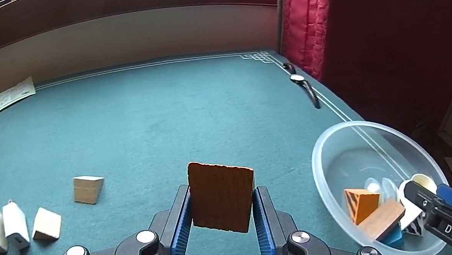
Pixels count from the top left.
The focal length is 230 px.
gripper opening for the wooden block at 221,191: 0.03 metres.
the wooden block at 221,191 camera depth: 0.10 metres.
